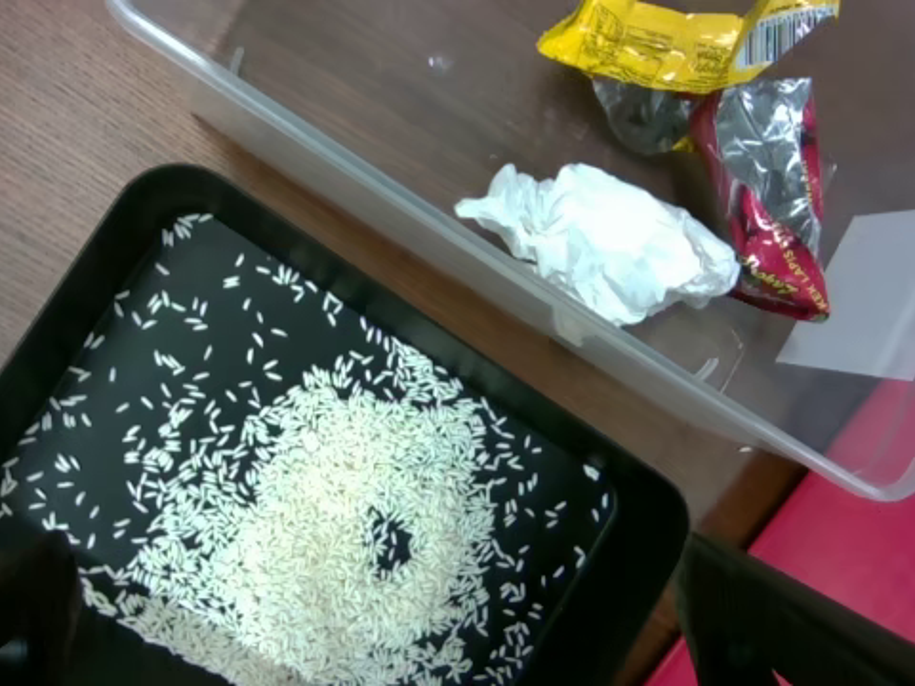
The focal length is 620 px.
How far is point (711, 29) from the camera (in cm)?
24.7
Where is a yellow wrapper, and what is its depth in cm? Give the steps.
Location: (641, 44)
Edge pixels: (538, 46), (792, 46)
Span in pixels = 792 - 538 = 254 px
Real span ~ 9.4 cm
Distance from the camera = focal length * real span / span in pixels = 620 * 9.4 / 254 = 22.9 cm
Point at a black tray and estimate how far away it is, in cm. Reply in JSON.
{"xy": [633, 540], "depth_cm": 28.9}
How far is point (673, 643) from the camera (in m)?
0.31
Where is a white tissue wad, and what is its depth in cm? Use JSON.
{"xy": [620, 248], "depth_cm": 25.4}
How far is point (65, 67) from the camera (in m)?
0.25
